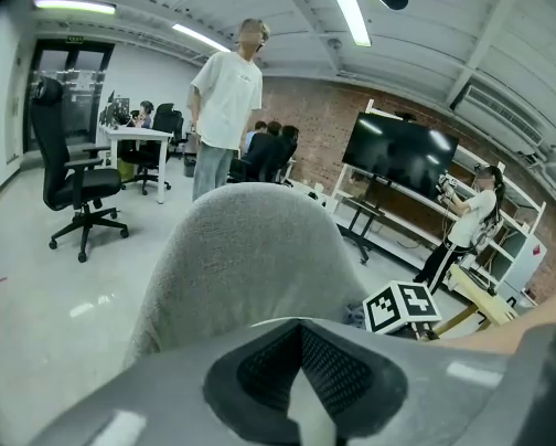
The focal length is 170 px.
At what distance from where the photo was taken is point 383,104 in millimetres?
2123

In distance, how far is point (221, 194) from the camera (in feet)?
0.68

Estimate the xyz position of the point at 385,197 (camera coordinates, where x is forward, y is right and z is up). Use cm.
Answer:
(231.3, 168.8, 44.0)

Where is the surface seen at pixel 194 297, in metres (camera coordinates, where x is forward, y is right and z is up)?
(0.198, -0.112, -0.096)

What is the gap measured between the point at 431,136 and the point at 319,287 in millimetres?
1924

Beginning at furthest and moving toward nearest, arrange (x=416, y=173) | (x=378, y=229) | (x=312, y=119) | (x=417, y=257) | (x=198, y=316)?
(x=312, y=119)
(x=378, y=229)
(x=417, y=257)
(x=416, y=173)
(x=198, y=316)

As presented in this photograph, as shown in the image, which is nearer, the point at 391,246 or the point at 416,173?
the point at 416,173

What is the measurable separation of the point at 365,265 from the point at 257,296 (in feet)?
5.98

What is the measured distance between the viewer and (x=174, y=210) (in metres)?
1.66

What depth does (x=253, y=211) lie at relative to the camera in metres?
0.24

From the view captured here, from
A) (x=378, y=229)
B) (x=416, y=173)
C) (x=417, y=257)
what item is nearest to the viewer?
(x=416, y=173)

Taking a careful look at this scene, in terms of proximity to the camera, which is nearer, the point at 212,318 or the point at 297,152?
the point at 212,318

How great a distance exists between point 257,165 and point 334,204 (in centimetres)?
152.3

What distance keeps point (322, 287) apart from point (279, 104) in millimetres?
3909

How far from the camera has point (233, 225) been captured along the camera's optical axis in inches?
8.75

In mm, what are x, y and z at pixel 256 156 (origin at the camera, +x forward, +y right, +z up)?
(1871, -254, 769)

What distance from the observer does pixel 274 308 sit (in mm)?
306

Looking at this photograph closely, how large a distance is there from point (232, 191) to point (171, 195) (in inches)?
84.44

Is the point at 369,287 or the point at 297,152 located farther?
the point at 297,152

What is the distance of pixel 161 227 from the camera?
1.32 metres

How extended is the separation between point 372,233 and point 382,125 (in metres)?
1.51

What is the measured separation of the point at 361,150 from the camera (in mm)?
1648

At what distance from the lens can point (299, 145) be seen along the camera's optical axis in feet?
10.25
